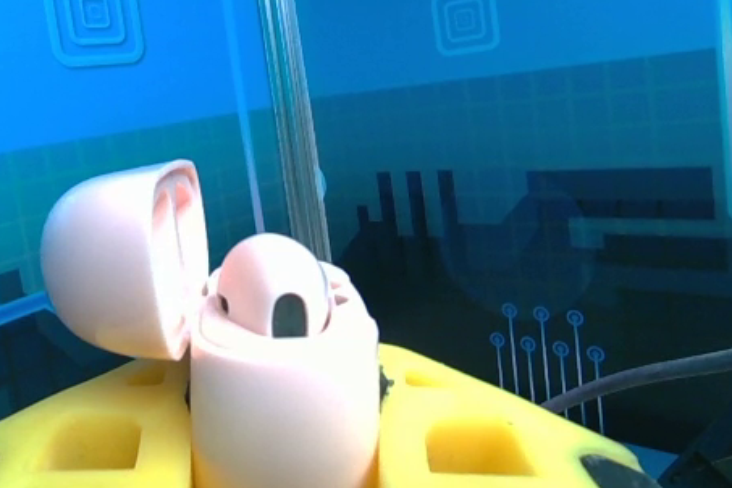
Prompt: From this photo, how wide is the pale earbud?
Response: approximately 1.3 cm

